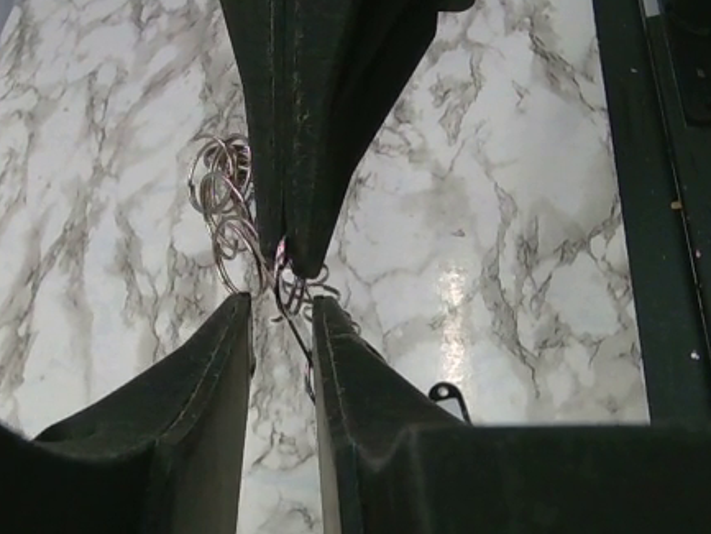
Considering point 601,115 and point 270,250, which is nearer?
point 270,250

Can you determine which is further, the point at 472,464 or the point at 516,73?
the point at 516,73

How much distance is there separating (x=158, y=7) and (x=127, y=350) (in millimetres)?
421

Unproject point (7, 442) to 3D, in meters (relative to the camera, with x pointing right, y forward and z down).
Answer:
(-0.019, 0.035, 0.010)

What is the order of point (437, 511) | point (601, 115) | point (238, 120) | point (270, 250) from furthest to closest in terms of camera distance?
point (238, 120)
point (601, 115)
point (270, 250)
point (437, 511)

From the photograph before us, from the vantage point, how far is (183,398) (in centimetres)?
8.6

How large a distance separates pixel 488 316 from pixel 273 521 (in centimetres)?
19.4

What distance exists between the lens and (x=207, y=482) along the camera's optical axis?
8.2 cm

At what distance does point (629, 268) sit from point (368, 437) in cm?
39.9

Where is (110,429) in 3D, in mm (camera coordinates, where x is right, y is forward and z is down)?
(-28, 73, 19)

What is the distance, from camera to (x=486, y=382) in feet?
1.38

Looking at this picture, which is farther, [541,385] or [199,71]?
[199,71]

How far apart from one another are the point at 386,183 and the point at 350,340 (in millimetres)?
407

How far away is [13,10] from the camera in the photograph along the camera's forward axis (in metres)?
0.81

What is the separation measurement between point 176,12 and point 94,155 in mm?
197

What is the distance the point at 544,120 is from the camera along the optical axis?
0.49 m

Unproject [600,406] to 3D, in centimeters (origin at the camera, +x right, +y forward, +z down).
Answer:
(14.4, 39.6, 8.2)

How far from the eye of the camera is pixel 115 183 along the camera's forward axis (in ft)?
1.98

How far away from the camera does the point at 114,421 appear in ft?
0.25

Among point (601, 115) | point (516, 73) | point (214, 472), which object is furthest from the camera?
point (516, 73)

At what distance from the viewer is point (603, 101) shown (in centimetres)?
48.6

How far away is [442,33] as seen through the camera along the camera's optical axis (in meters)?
0.56

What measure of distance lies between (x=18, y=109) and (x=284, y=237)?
0.70m
